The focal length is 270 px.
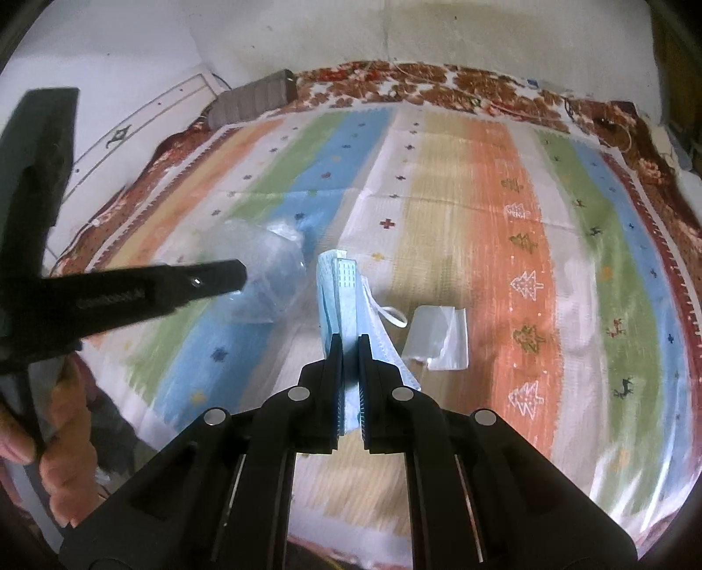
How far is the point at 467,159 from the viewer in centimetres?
43.4

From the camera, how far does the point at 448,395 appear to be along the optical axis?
21.8 cm

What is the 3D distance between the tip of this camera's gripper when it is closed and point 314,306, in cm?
17.7

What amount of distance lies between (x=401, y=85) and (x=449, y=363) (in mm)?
861

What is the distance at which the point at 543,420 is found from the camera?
0.18m

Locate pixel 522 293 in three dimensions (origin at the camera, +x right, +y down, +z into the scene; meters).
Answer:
(0.201, 0.018, 0.264)

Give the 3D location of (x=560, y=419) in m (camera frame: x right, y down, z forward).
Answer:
(0.205, 0.138, 0.173)

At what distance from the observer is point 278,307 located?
30.8 cm

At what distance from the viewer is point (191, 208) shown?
1.645 feet

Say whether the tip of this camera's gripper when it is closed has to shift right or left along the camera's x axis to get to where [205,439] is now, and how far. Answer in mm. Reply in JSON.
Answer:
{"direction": "left", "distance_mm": 40}

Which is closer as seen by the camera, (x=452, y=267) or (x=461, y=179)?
(x=452, y=267)

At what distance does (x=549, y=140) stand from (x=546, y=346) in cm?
56.6

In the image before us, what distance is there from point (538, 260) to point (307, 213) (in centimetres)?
34.0

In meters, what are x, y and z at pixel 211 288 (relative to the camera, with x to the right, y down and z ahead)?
(-0.069, 0.006, 0.125)

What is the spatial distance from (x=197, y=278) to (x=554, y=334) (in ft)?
1.06

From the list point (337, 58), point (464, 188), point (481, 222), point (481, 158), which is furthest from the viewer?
point (337, 58)

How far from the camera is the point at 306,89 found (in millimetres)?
845

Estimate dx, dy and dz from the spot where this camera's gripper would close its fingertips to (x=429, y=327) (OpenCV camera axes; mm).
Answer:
(78, 13, 124)

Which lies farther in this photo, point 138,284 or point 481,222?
point 481,222

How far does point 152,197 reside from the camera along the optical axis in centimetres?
61.8

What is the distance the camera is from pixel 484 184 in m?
0.38

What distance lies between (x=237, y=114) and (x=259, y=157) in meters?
0.48

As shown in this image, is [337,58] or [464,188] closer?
[464,188]

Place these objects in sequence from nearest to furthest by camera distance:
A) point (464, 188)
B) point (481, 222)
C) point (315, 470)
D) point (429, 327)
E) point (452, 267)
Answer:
point (315, 470), point (429, 327), point (452, 267), point (481, 222), point (464, 188)

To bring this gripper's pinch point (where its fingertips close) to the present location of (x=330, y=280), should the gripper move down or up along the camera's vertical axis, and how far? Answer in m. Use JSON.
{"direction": "up", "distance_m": 0.035}

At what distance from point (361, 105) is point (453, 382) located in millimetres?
751

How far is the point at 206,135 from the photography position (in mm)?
822
